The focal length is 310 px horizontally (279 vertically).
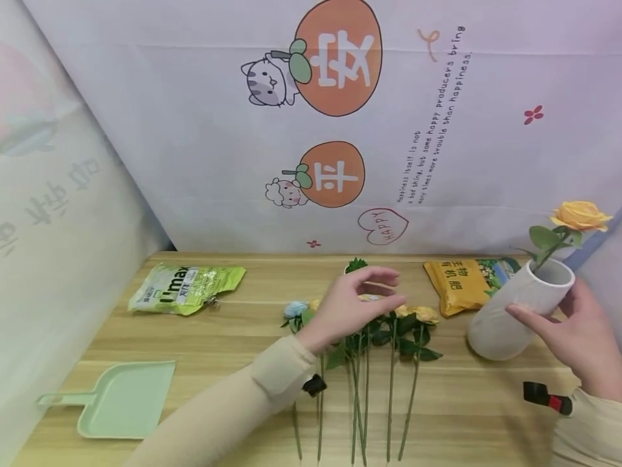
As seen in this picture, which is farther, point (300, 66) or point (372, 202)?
point (372, 202)

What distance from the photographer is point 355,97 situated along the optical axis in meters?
0.46

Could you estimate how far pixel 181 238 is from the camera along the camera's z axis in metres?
0.78

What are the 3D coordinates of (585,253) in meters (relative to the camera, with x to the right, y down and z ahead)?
(0.629, 0.051, 0.669)

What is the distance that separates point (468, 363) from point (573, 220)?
34.3 centimetres

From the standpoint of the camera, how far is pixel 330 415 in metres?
0.49

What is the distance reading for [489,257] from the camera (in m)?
0.75

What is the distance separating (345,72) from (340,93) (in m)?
0.03

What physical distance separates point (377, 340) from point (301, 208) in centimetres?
32.9

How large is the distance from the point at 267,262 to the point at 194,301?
0.634ft

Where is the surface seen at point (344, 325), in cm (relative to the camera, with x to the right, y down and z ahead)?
(4.4, 13.6, 40.7)

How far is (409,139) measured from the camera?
0.51 meters

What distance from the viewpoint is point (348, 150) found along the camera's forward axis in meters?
0.54

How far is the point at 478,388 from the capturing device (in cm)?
51.3

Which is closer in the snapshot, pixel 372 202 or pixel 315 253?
pixel 372 202

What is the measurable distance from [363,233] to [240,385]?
43.4 cm

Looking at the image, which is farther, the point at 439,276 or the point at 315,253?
the point at 315,253

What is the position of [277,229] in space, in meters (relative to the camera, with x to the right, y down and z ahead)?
(-0.076, -0.009, 0.722)

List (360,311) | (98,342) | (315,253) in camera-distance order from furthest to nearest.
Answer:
(315,253) → (98,342) → (360,311)

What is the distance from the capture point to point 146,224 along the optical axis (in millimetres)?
741

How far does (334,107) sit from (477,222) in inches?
16.64

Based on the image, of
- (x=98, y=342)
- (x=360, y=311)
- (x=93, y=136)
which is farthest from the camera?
(x=98, y=342)

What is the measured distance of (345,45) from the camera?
0.41 meters
